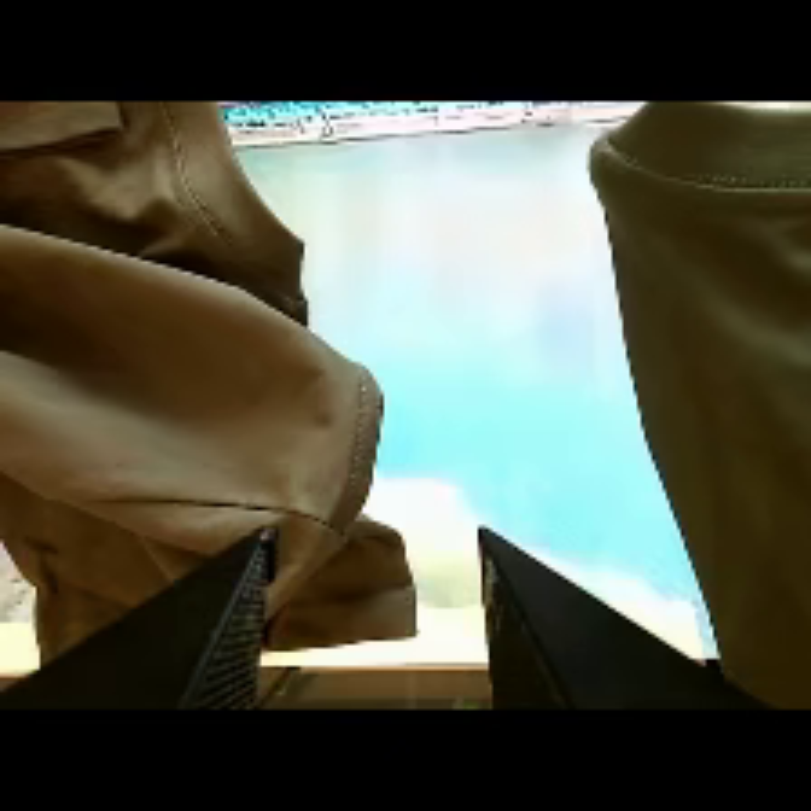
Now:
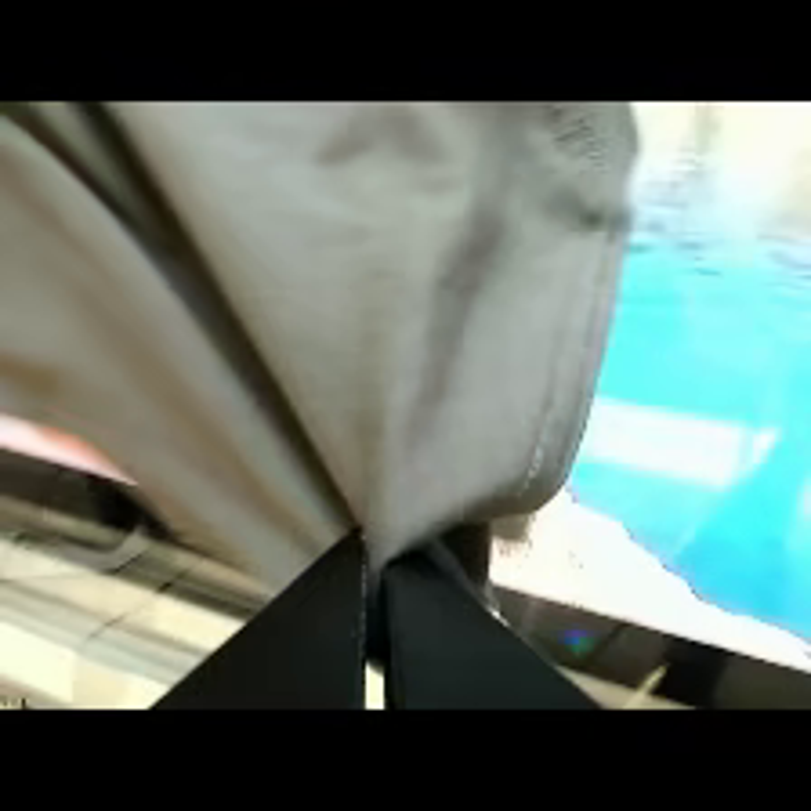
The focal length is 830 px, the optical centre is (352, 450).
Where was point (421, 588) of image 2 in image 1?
on the gripper
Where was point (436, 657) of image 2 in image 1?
on the gripper
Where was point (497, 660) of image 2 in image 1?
on the gripper
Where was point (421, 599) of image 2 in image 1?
on the gripper
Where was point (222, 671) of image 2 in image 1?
on the gripper
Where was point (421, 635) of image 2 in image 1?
on the gripper
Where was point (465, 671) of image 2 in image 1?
on the gripper
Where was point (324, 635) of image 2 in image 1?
on the gripper
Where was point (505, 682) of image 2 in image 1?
on the gripper
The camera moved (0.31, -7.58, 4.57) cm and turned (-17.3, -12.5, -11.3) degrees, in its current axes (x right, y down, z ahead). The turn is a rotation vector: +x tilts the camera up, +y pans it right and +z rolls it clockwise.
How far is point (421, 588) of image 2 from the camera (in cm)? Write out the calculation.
In image 1: it moves with the camera, so can't triangulate
Depth ≈ 13.4 cm
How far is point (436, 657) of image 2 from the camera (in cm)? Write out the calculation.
In image 1: it moves with the camera, so can't triangulate
Depth ≈ 11.1 cm
